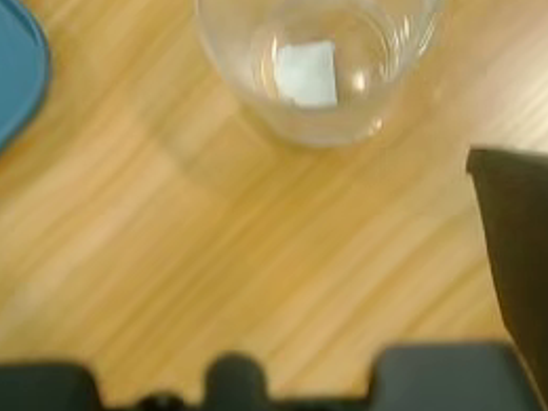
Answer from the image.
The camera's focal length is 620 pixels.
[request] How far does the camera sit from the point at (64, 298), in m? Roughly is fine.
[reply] Somewhere near 0.28 metres.
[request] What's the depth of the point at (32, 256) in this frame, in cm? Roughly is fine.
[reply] Close to 28 centimetres.
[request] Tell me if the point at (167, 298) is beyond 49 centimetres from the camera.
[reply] Nope.
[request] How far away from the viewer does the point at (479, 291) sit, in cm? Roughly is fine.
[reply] 26 centimetres from the camera.
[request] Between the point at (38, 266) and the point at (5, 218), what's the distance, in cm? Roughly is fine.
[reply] Estimated: 3 centimetres.
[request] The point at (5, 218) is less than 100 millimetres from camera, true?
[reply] Nope.
